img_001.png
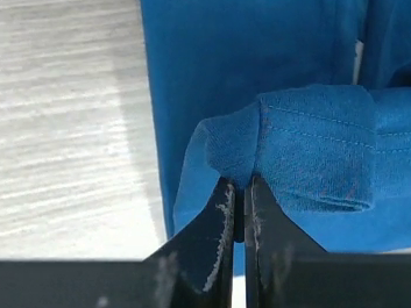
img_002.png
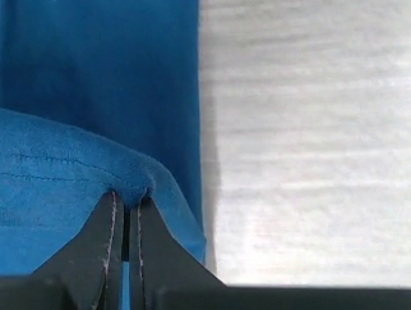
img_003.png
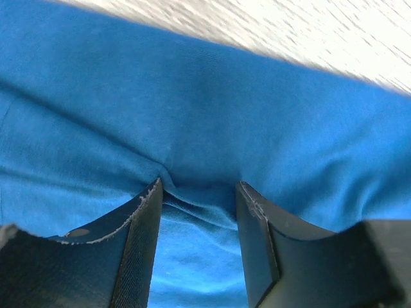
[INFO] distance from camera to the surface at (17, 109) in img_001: 22.1 cm
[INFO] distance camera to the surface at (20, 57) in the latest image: 11.3 cm
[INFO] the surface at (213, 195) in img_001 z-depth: 11.9 cm
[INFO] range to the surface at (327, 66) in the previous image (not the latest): 22.3 cm
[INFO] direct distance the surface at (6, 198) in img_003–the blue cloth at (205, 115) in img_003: 12.3 cm
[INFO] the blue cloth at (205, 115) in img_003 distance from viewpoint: 13.2 cm
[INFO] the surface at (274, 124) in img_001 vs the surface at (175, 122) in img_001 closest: The surface at (274, 124) in img_001
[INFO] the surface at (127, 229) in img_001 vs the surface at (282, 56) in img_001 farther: The surface at (127, 229) in img_001
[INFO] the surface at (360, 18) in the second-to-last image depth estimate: 21.6 cm
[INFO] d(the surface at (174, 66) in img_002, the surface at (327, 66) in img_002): 6.6 cm
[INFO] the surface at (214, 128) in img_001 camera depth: 14.9 cm
